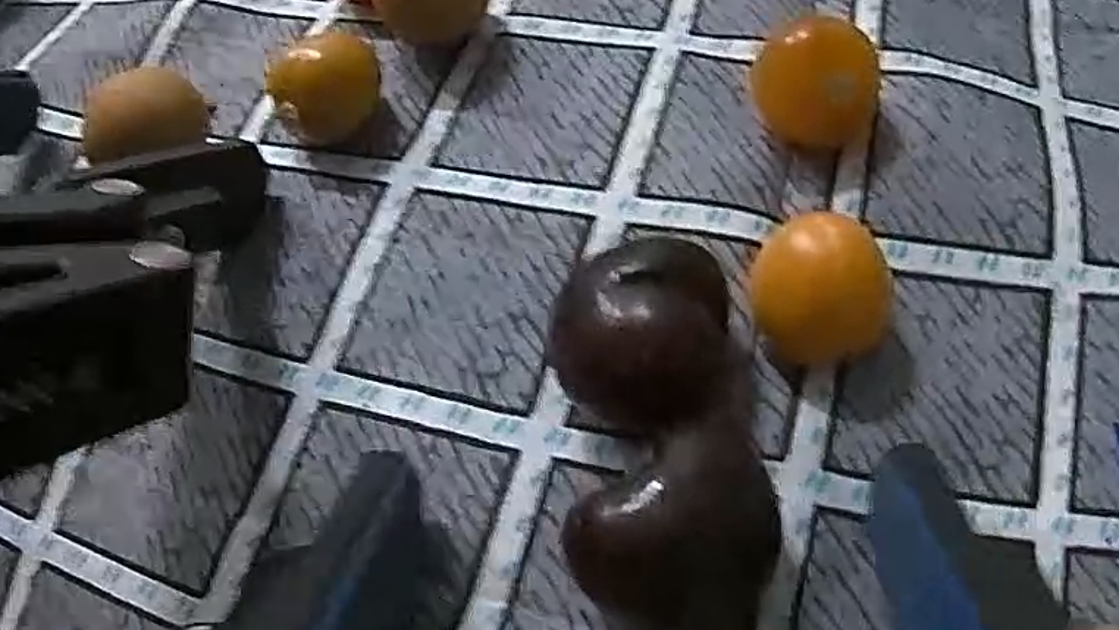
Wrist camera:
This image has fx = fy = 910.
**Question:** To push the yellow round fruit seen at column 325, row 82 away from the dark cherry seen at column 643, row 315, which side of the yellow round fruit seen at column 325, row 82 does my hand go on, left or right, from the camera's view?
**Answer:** Right.

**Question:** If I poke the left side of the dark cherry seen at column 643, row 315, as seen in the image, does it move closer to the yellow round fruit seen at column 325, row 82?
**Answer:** No.

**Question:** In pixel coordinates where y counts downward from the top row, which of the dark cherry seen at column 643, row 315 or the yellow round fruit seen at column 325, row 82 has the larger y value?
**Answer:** The dark cherry.

